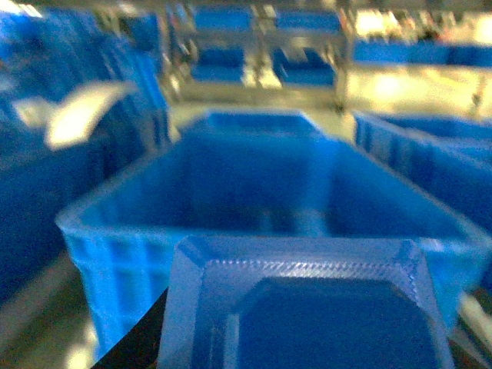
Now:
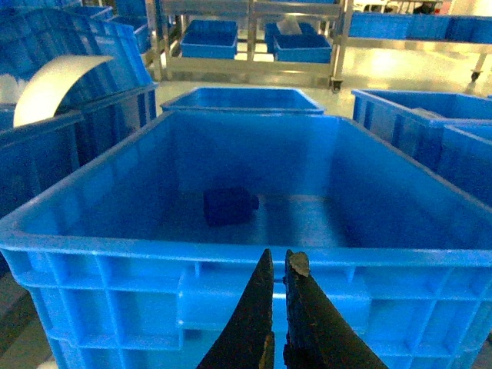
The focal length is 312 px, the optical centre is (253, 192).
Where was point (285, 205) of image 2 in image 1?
[289, 218]
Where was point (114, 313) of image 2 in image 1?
[150, 290]
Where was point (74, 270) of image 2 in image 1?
[121, 253]
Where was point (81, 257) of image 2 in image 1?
[126, 242]
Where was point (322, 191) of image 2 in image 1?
[323, 206]
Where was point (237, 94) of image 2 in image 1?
[246, 117]
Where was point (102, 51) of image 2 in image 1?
[124, 77]
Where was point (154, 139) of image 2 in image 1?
[172, 157]
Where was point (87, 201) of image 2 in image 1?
[122, 207]
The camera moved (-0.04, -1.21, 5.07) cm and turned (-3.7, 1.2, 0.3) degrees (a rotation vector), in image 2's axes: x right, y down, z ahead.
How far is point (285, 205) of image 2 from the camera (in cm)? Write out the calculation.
In image 1: (289, 218)
Lens distortion: small
With the camera's turn undone = (289, 218) rotated by (3.7, -1.2, -0.3) degrees = (282, 198)
Disparity in y = 198 − 205 = -7 px, too small to triangulate
Depth ≈ 56.6 cm
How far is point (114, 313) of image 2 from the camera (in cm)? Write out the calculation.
In image 1: (150, 290)
Lens distortion: small
With the camera's turn undone = (150, 290) rotated by (3.7, -1.2, -0.3) degrees = (145, 269)
Disparity in y = 269 − 313 = -44 px
Pixels from centre = 269 − 192 = 77 px
Depth = (focal length × move down − pixels from centre × move ahead) / disparity = (312 × (-1.21) − 77 × 5.07) / (-44) = (-377.52 − 390.39) / (-44) = -767.91 / (-44) = 17.5 cm
